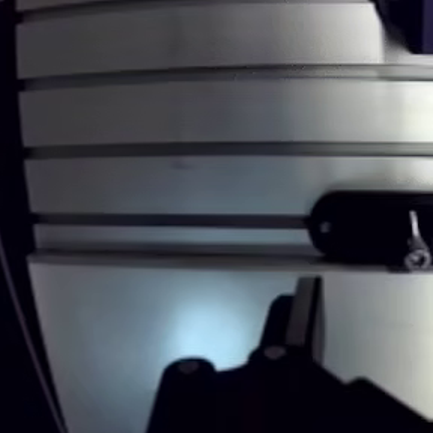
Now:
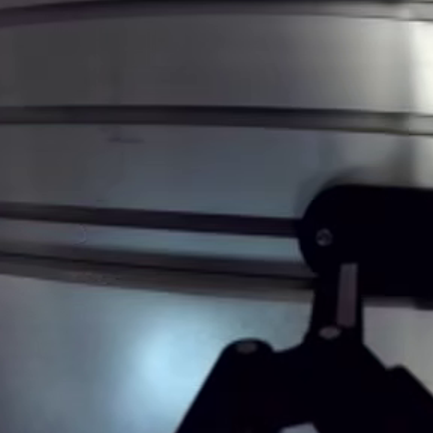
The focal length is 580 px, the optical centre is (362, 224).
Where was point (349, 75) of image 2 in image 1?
[337, 118]
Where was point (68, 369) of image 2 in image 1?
[140, 333]
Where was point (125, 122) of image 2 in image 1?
[182, 154]
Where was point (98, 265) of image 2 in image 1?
[164, 255]
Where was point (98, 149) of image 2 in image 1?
[163, 173]
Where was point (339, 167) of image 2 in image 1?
[333, 180]
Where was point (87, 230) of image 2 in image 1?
[155, 231]
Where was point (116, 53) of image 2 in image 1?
[174, 106]
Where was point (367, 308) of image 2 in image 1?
[356, 274]
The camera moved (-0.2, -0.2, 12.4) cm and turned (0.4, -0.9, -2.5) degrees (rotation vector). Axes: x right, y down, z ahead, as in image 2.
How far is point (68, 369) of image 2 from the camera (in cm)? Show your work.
Match in image 1: (140, 333)
Lens distortion: too large to triangulate
Estimated depth ~ 27.2 cm
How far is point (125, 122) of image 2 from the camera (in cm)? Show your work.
Match in image 1: (182, 154)
Lens distortion: too large to triangulate
Estimated depth ~ 24.9 cm
